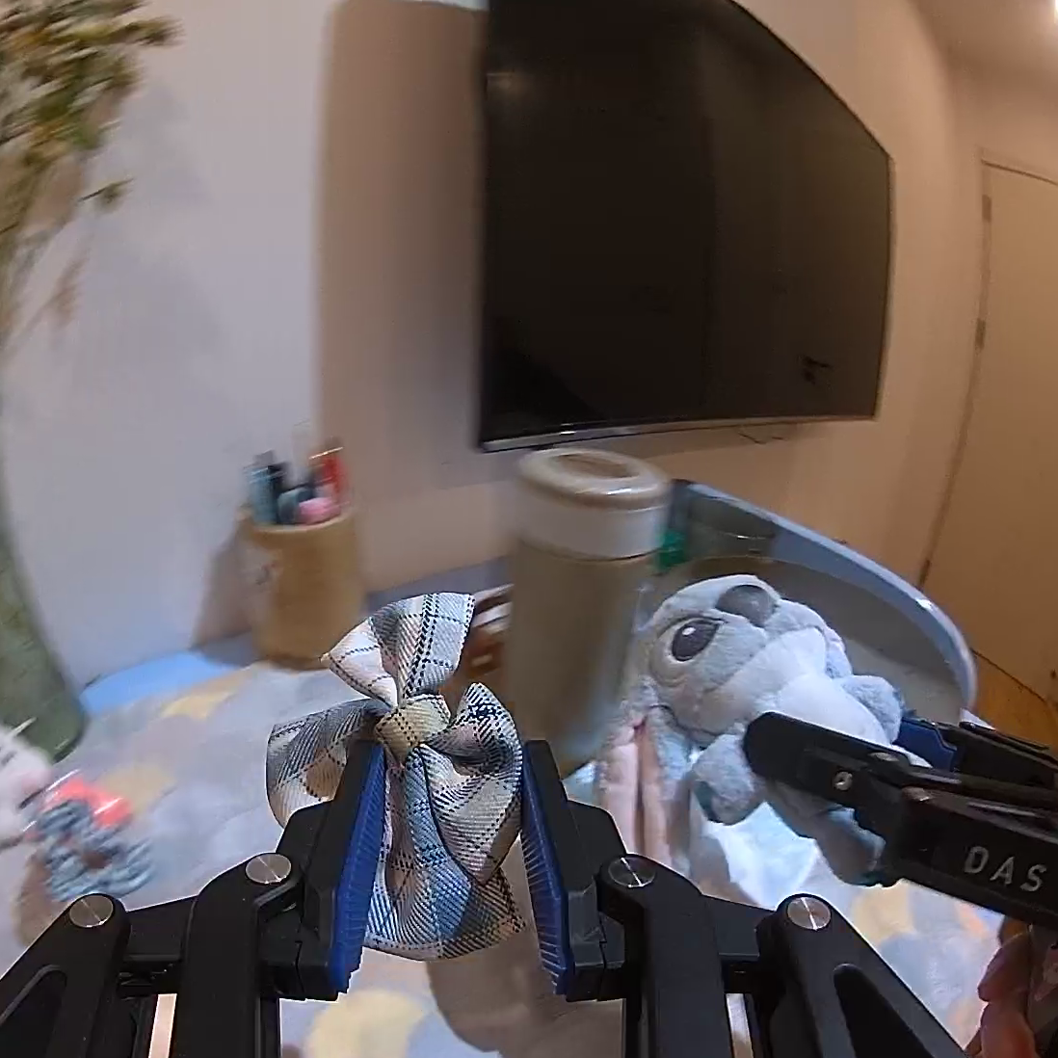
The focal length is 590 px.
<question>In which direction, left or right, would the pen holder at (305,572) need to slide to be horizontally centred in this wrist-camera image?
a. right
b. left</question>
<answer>a. right</answer>
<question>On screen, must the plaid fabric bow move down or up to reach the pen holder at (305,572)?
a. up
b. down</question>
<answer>a. up</answer>
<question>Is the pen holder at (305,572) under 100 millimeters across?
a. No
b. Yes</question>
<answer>b. Yes</answer>
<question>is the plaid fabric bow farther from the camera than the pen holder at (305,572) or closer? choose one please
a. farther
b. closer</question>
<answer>b. closer</answer>
